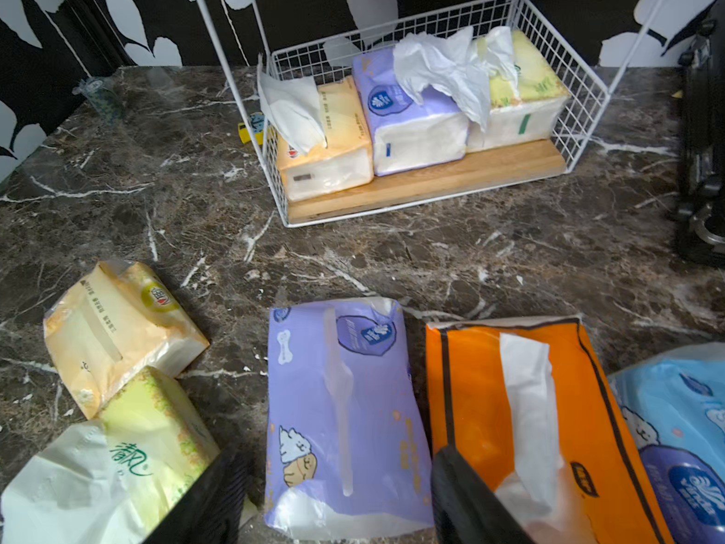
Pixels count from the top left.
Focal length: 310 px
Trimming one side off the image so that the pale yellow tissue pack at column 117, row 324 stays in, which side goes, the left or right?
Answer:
right
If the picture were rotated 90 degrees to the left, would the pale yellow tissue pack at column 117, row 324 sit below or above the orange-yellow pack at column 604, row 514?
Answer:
below
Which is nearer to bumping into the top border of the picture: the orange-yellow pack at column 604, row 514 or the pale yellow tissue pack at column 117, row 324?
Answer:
the pale yellow tissue pack
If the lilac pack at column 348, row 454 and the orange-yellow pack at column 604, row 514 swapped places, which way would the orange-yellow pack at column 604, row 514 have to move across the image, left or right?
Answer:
left
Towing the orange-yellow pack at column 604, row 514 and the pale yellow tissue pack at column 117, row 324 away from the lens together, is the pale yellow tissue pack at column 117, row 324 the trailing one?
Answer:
no
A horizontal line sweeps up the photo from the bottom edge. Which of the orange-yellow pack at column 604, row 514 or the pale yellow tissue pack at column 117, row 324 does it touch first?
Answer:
the orange-yellow pack
